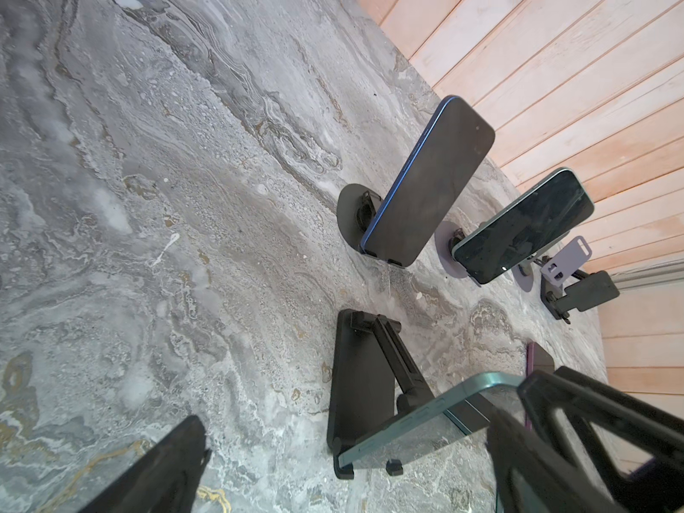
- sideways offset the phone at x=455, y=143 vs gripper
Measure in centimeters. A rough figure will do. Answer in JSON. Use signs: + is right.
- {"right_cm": 9}
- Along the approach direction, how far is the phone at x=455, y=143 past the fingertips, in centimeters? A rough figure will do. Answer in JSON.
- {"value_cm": 20}
